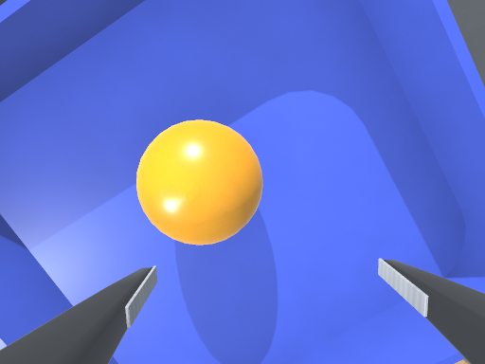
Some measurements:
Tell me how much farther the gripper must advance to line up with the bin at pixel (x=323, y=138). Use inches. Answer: ~3.1 inches.
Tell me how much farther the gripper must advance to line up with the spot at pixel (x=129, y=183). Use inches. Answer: ~3.2 inches.
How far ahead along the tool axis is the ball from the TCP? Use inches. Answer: ~0.6 inches.
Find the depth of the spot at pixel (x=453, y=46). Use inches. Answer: ~4.8 inches.
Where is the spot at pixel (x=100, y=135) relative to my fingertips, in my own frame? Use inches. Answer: Left: 4.0 inches, then up: 2.2 inches, then forward: 3.2 inches.
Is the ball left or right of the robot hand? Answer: Left.
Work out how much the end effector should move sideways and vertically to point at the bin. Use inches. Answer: Right: 1.7 inches, then up: 2.1 inches.
